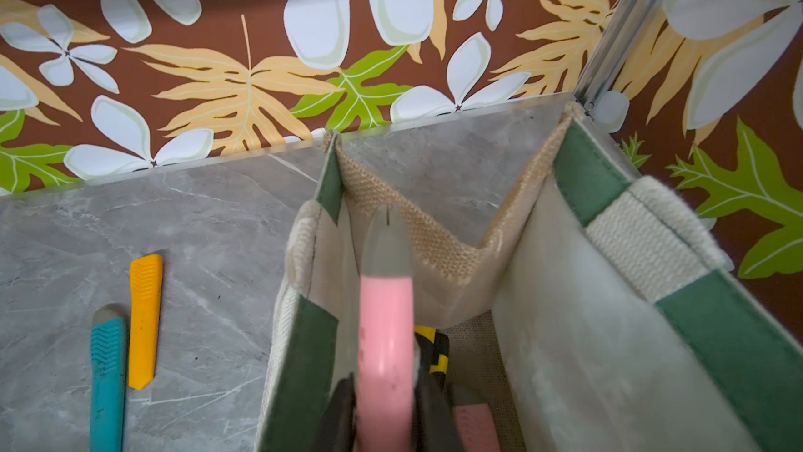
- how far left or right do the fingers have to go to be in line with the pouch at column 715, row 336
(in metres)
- Right 0.123 m
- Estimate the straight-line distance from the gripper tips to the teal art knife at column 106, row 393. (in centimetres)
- 35.1 cm
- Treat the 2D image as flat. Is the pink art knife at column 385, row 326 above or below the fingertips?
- Above
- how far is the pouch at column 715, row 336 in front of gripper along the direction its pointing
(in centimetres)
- 2.1 cm
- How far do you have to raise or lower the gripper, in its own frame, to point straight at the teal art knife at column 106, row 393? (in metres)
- Down 0.187 m
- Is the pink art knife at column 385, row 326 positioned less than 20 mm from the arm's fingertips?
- No
